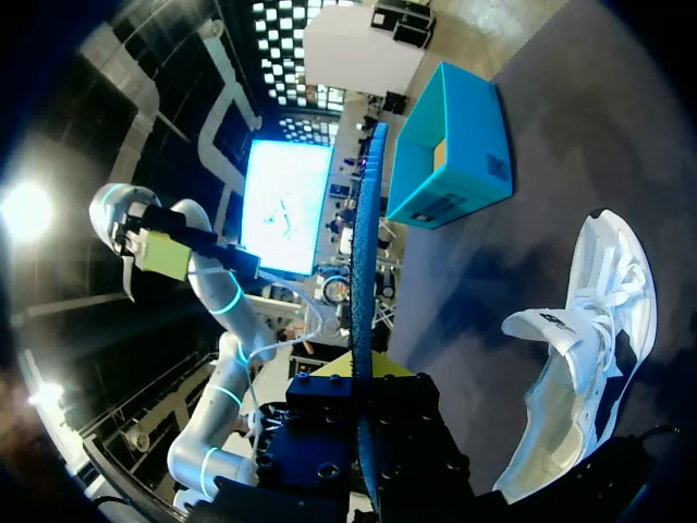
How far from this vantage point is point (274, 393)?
444.9 cm

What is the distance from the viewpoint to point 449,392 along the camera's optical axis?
0.41 metres

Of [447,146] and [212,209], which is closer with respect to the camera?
[447,146]

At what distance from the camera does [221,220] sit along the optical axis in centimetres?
466.6

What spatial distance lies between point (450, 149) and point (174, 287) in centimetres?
524.6

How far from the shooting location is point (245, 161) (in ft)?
16.13

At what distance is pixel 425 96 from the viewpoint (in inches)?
17.45

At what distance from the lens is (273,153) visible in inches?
56.30

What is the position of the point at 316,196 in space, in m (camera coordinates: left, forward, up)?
(0.350, 1.616, 0.527)

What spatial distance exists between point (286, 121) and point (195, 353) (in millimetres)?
6565

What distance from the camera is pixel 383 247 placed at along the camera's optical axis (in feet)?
13.35

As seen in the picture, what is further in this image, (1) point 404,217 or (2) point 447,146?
(1) point 404,217

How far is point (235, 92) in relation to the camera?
3.61 meters

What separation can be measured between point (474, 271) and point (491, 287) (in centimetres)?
6.7

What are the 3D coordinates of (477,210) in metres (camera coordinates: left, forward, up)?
(-0.241, 0.433, 0.121)

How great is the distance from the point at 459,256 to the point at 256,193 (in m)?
1.57

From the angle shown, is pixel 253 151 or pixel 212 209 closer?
pixel 253 151

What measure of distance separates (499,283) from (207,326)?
6147 millimetres

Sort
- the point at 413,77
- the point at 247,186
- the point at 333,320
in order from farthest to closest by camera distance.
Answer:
the point at 413,77
the point at 333,320
the point at 247,186

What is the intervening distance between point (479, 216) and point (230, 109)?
592.4 centimetres

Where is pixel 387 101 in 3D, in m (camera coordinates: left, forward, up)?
(-0.550, 4.347, 3.902)

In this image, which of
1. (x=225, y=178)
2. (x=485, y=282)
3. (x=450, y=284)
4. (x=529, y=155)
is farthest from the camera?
(x=225, y=178)

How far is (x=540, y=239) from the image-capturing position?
257 mm
